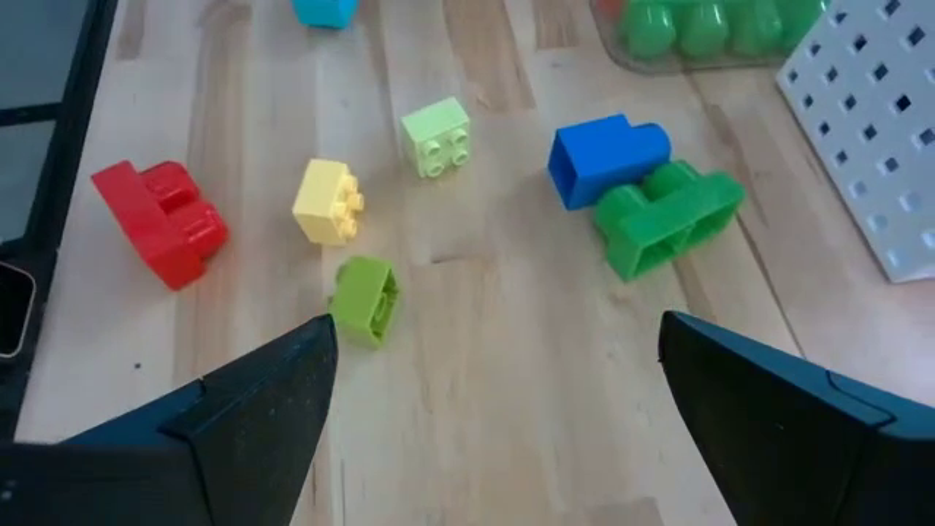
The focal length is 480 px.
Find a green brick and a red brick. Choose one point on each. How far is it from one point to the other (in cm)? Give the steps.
Green brick: at (367, 298), depth ≈ 20.5 cm
Red brick: at (162, 219), depth ≈ 22.4 cm
Offset across the image ≈ 10.8 cm
Depth offset = 22.4 - 20.5 = 1.9 cm
Total distance = sqrt(offset across the image^2 + depth offset^2) = sqrt(10.8^2 + 1.9^2) = 11.0 cm
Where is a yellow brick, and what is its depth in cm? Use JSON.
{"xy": [325, 200], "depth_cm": 22.7}
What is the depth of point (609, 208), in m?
0.23
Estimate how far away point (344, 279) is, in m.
0.21
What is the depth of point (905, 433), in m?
0.06
